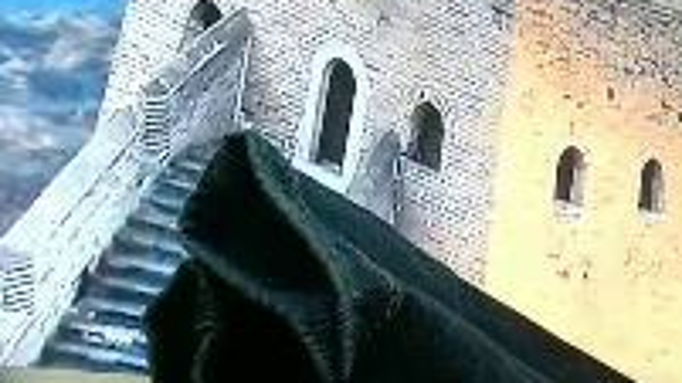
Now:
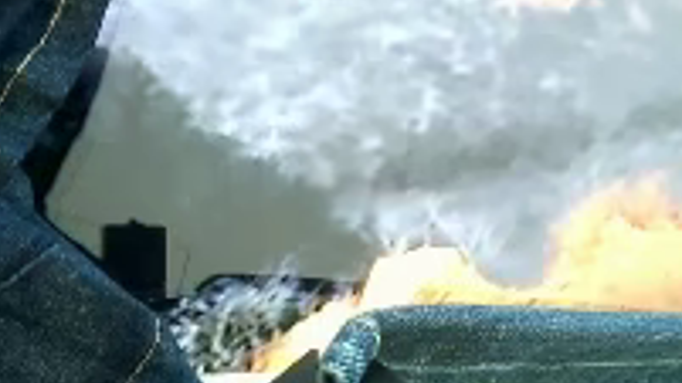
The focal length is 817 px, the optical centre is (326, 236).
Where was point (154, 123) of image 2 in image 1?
out of view
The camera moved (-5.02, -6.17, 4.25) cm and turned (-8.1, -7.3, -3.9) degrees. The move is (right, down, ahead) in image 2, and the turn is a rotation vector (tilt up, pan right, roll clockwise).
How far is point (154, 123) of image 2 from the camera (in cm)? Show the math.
Same point in image 1: out of view, so can't triangulate
Estimated depth ≈ 30.0 cm
